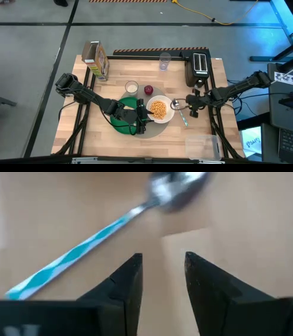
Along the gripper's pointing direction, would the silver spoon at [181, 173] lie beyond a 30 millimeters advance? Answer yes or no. yes
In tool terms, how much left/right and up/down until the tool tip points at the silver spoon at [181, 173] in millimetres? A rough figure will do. right 22 millimeters, up 45 millimeters
